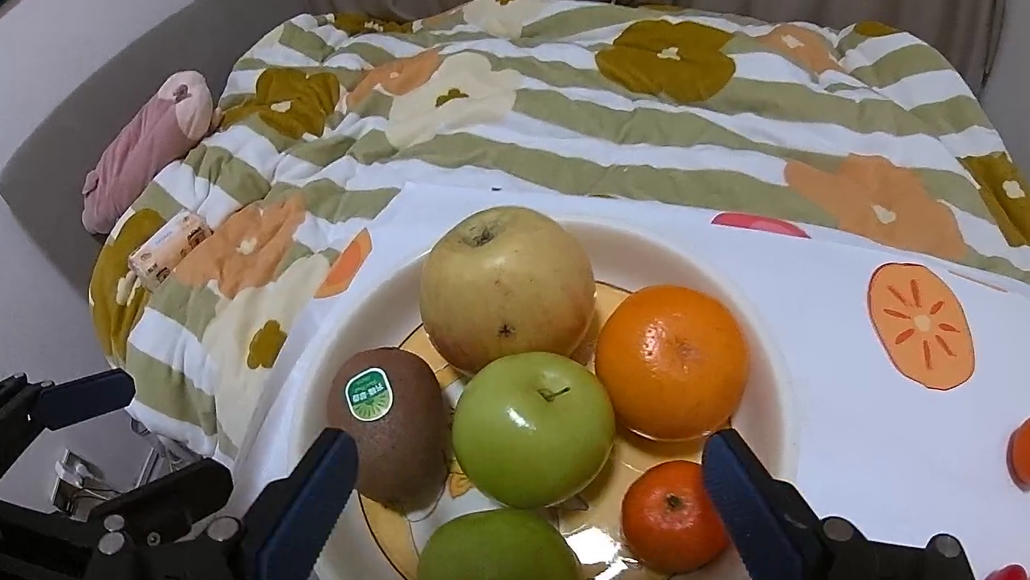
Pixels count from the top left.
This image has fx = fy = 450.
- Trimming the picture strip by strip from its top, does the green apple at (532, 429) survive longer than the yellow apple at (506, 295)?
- yes
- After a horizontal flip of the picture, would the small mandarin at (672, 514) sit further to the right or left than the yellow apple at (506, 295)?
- left
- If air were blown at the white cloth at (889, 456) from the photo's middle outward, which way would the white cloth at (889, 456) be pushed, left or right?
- right
